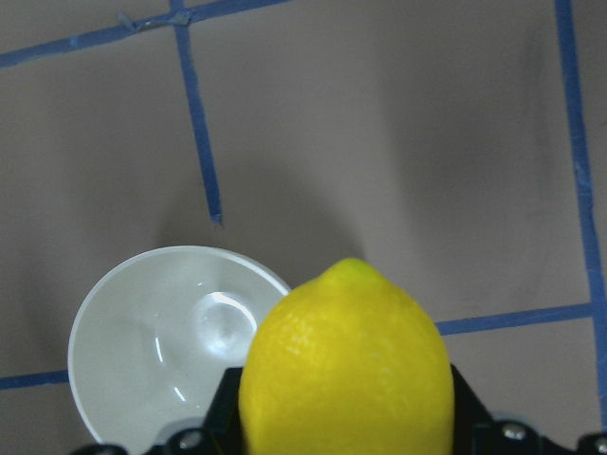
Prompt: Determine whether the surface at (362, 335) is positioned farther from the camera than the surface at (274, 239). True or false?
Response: false

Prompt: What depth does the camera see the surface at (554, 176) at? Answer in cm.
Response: roughly 28.5 cm

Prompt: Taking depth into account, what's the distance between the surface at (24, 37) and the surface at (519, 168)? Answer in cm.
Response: roughly 35.4 cm

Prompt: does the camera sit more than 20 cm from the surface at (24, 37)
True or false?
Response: true

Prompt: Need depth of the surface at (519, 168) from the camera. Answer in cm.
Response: roughly 28.7 cm

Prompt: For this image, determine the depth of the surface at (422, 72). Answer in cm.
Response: roughly 28.6 cm

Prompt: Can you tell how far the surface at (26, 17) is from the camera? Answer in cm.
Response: roughly 30.9 cm

